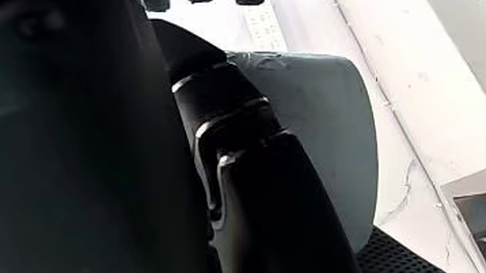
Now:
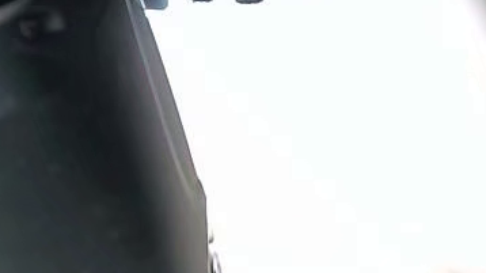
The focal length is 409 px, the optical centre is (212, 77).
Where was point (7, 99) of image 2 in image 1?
on the gripper
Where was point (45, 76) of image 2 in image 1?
on the gripper
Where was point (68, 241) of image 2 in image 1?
on the gripper
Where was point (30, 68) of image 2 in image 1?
on the gripper
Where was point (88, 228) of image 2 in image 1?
on the gripper
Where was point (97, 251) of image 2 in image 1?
on the gripper
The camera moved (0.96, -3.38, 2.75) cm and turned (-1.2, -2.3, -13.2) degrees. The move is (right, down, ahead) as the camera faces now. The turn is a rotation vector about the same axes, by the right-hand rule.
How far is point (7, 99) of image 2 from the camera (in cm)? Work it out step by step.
In image 1: it moves with the camera, so can't triangulate
Estimated depth ≈ 4.8 cm
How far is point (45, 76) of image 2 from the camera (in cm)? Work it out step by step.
In image 1: it moves with the camera, so can't triangulate
Estimated depth ≈ 5.0 cm
